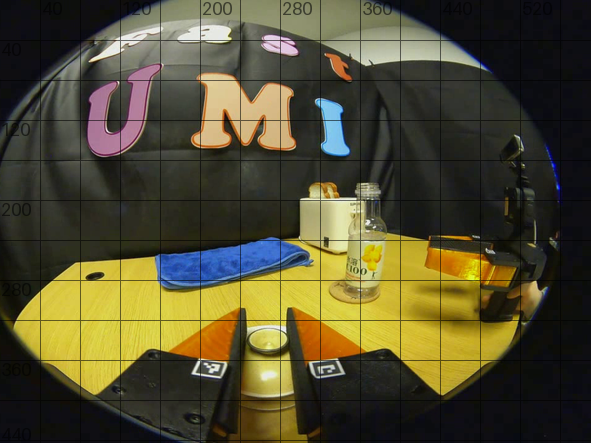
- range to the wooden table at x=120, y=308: 7.6 in
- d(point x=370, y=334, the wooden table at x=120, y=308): 14.7 in
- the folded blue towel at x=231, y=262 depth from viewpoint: 15.3 in
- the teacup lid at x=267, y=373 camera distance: 3.2 in
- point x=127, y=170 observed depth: 14.8 in
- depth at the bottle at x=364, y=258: 10.7 in
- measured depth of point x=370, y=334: 7.4 in
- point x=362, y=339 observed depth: 7.2 in
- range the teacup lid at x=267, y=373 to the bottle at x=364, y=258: 8.9 in
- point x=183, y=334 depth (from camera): 7.0 in
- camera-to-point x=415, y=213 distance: 29.4 in
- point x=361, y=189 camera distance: 10.6 in
